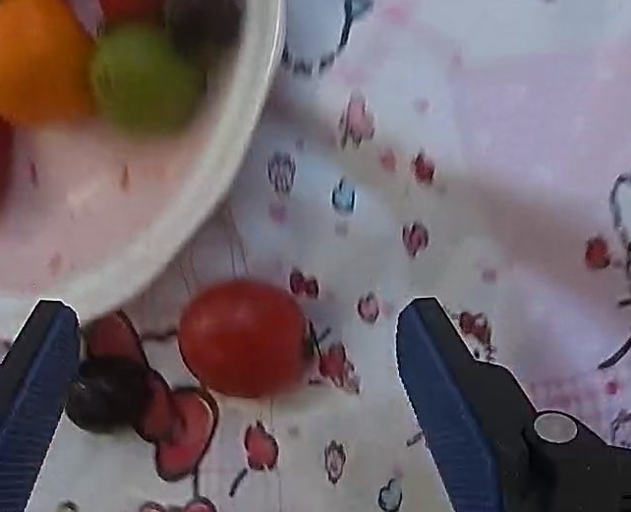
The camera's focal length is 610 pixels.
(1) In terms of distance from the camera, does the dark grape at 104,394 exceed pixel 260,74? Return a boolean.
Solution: true
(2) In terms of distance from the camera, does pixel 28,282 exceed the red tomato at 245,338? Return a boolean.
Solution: true
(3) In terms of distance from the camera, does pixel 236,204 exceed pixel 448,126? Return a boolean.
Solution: true
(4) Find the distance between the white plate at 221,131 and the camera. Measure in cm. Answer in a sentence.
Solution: Its depth is about 15.5 cm.
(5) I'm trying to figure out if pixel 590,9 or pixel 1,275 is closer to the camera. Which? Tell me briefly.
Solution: Pixel 590,9.
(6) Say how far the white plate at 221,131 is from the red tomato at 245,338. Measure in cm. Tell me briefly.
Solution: 5.4 cm or so.
